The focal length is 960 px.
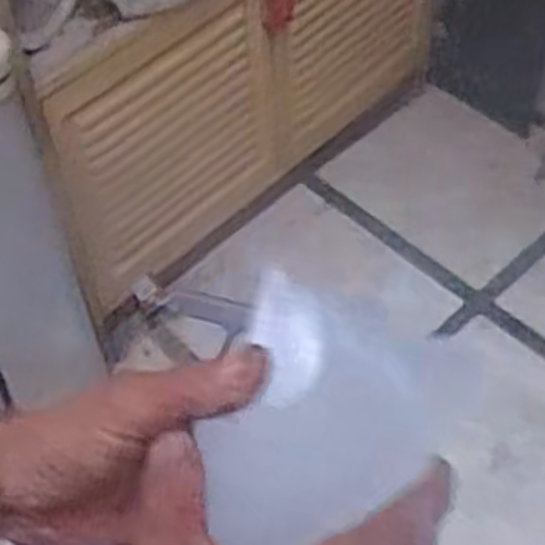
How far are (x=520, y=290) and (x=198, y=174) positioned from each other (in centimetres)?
58.4

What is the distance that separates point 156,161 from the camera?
1.495 m

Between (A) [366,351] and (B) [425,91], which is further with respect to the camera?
(B) [425,91]

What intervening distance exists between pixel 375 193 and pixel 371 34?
0.292 m

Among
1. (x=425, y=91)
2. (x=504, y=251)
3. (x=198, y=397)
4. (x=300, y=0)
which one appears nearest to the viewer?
(x=198, y=397)

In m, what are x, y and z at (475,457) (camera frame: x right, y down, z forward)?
(0.306, 0.278, 1.492)

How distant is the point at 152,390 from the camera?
13.87 inches

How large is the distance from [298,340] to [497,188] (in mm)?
517

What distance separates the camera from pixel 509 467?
1.480 m

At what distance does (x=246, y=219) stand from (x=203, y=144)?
0.579ft

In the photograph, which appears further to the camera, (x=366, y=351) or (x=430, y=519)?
(x=366, y=351)

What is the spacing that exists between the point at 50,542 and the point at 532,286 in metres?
1.383

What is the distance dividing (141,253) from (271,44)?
40.0cm

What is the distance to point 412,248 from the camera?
1734 mm

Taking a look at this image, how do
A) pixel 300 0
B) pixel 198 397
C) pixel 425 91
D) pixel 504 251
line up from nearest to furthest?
pixel 198 397, pixel 300 0, pixel 504 251, pixel 425 91

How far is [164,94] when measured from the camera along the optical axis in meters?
1.390

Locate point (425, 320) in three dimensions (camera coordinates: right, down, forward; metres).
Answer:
(0.254, 0.078, 1.627)

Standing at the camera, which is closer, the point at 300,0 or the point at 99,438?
the point at 99,438

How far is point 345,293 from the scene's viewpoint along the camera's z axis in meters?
1.637

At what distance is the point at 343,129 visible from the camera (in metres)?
1.779

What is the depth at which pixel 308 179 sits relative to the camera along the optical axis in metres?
1.754

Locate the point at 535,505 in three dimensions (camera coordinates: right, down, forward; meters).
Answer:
(0.378, 0.335, 1.434)

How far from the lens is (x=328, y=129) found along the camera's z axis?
5.701 feet
